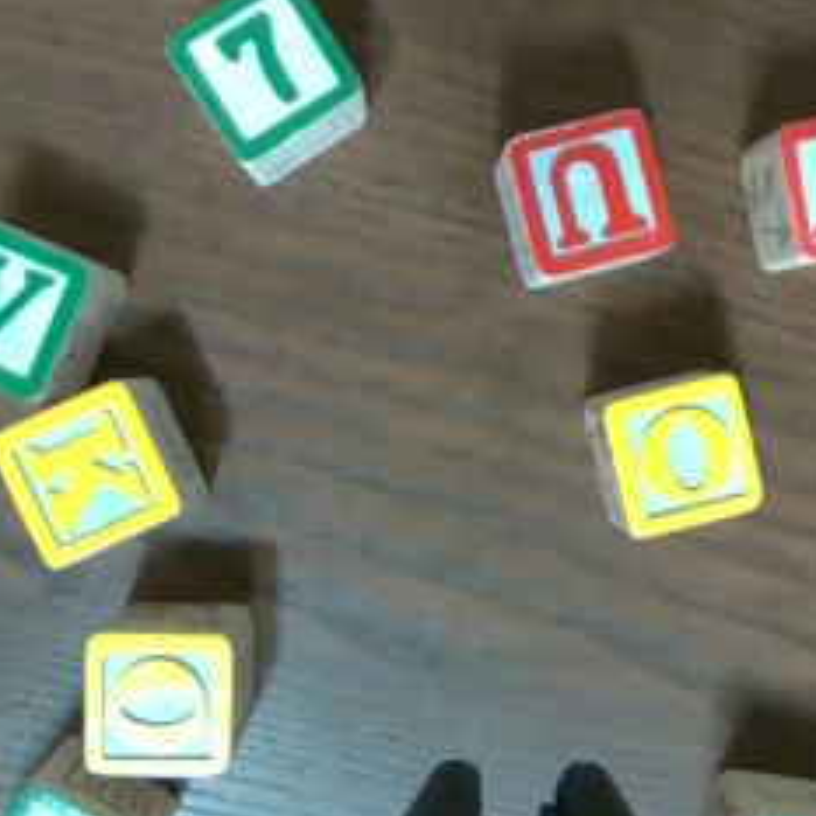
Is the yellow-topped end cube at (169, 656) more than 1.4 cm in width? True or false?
true

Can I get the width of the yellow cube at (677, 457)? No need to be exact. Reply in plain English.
Width-wise, the yellow cube at (677, 457) comes in at 3 cm.

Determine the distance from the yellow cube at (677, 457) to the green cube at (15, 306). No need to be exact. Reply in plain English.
The 3D distance between the yellow cube at (677, 457) and the green cube at (15, 306) comes to 14 cm.

